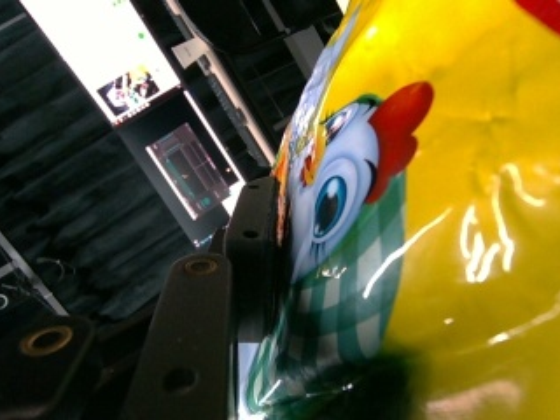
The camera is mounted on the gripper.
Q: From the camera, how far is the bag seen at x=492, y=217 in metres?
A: about 0.05 m
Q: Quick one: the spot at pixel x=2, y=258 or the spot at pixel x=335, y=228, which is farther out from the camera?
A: the spot at pixel x=2, y=258
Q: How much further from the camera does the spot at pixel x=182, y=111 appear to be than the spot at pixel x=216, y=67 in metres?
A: about 0.39 m
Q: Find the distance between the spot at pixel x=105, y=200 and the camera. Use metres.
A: about 2.26 m
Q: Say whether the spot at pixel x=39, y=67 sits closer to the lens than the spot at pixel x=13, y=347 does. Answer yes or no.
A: no
